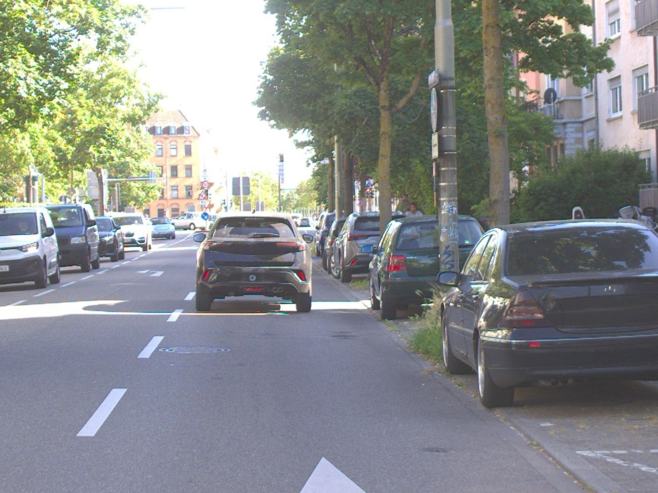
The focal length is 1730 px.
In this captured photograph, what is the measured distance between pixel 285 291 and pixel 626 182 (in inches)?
1199

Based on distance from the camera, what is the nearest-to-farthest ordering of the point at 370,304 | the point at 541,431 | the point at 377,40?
the point at 541,431, the point at 370,304, the point at 377,40

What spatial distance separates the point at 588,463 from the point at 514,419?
7.73 feet

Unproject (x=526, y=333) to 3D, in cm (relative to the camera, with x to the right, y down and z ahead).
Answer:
(142, 63, 1252)

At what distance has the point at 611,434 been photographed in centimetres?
1163

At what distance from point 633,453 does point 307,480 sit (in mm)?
2221

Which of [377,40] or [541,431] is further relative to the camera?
[377,40]

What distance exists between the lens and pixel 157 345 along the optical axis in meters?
19.2

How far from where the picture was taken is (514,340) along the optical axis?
12686mm

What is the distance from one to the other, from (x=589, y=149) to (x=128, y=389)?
2148 inches

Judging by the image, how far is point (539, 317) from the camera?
12.4 metres

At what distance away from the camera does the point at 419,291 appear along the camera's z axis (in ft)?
77.7

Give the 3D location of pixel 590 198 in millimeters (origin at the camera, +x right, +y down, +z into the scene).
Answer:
(8193, -1502, 54480)

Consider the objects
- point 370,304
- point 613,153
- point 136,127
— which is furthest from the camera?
point 136,127

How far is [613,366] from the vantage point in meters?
12.4

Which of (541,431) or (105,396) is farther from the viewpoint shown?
(105,396)

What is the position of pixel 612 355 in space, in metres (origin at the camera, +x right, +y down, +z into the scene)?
(2.02, 0.77, 12.39)

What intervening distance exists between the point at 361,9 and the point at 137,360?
16.4m

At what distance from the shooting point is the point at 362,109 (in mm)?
44012

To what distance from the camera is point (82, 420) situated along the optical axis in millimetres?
12385

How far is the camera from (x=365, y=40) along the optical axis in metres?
35.2

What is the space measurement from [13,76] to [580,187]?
20.3 metres

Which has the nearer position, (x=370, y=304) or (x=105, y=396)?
(x=105, y=396)
